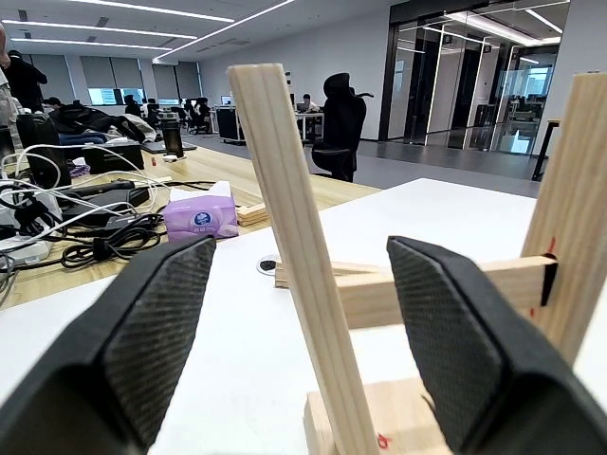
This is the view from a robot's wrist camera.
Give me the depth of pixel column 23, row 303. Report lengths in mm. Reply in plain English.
Approximately 348 millimetres.
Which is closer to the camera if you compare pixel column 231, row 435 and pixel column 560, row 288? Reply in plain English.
Pixel column 560, row 288 is nearer.
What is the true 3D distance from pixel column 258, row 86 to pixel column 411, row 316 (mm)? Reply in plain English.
About 88 millimetres, straight-line.
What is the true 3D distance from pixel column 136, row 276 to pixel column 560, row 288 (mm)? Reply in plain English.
~167 millimetres
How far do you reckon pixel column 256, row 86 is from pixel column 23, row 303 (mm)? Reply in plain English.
Estimated: 435 millimetres.
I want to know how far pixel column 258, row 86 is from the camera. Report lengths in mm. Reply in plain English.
Around 93 millimetres.
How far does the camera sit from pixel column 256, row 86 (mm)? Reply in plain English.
Depth: 93 millimetres.
